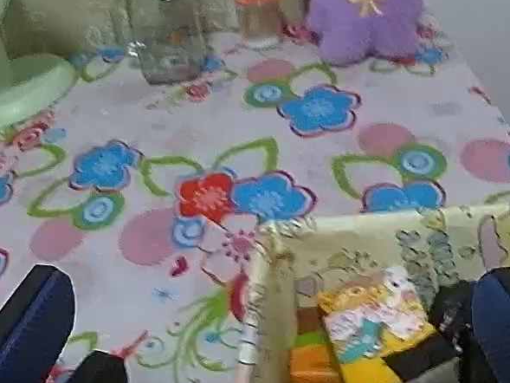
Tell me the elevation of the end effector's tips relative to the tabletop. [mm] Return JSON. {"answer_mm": 188}
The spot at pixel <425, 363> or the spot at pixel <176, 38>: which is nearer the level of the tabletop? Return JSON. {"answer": "spot at pixel <176, 38>"}
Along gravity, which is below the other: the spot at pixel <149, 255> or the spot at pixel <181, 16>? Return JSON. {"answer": "spot at pixel <149, 255>"}
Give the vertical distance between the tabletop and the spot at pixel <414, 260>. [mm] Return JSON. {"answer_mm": 73}
